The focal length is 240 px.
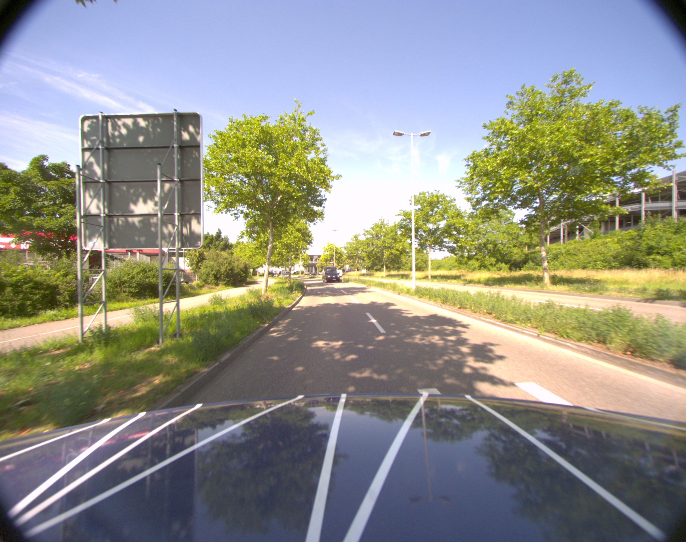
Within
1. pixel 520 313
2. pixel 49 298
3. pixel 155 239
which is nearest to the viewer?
pixel 155 239

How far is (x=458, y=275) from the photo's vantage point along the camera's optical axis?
3858 centimetres

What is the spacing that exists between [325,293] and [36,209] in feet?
56.0

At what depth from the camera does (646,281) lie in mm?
18070

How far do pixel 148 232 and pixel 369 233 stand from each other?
42417 mm

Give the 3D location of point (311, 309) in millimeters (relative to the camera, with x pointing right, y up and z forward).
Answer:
(-1542, -1686, 11360)

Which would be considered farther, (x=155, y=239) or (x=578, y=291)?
(x=578, y=291)

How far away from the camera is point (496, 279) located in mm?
27641

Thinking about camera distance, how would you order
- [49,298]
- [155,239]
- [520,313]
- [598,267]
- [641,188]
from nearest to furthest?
[155,239] → [520,313] → [49,298] → [641,188] → [598,267]

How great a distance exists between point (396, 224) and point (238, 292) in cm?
2047

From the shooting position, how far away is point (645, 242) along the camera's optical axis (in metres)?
27.9

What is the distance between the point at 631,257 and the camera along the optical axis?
79.7 feet

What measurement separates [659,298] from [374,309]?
37.1ft

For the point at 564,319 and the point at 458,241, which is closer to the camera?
the point at 564,319

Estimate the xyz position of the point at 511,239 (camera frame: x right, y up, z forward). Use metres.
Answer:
(27.97, 5.64, 40.32)

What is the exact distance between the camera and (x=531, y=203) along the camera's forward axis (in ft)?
62.6

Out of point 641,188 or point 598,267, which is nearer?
point 641,188

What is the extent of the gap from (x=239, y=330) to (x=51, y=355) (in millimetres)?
3422

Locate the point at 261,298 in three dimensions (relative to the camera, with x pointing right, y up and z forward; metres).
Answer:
(-4.72, -1.42, 13.64)

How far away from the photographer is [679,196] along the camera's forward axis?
55.5 meters

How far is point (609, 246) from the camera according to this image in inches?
1197

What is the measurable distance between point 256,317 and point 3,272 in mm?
9870

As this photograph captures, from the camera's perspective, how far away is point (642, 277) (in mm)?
18965
